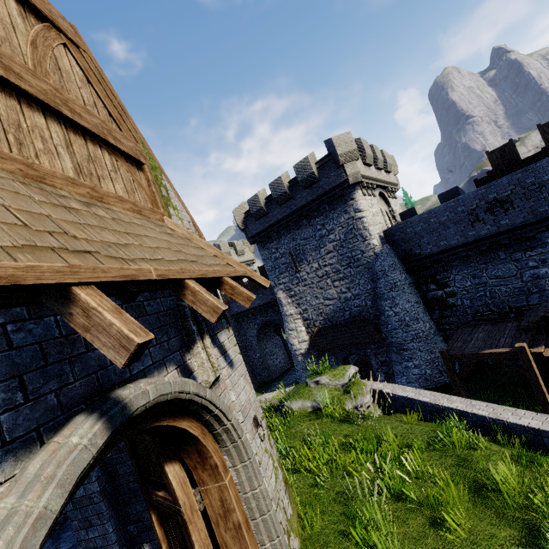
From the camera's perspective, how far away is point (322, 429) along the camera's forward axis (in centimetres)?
812

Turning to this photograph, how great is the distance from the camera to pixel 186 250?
3.82 meters

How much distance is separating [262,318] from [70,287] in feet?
94.6

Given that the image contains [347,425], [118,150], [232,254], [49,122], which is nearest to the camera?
[49,122]

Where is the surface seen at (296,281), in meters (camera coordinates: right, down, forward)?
(1.78, 0.59, 22.30)

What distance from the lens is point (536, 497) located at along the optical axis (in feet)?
12.5

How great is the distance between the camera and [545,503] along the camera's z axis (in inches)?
151

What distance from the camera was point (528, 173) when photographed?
1314cm

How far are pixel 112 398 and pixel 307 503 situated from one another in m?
4.80

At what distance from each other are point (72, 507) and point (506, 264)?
64.7 feet

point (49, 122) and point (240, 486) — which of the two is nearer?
point (49, 122)

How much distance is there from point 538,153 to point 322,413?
16.0 m

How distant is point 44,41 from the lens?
3422 mm

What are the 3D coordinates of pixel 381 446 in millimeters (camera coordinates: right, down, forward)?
(2578, 4151, 6625)

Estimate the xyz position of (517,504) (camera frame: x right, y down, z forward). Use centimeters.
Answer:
(369, 349, 416)

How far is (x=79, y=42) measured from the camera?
4.09m

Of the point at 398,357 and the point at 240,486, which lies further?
the point at 398,357

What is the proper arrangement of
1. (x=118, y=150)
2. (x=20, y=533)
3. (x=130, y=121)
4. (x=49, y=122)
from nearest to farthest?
(x=20, y=533) → (x=49, y=122) → (x=118, y=150) → (x=130, y=121)

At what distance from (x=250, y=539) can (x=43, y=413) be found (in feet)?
11.1

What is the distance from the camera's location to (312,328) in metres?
22.2

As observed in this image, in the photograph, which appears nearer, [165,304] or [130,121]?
[165,304]

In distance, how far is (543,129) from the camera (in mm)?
13133

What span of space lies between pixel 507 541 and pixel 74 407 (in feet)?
18.6
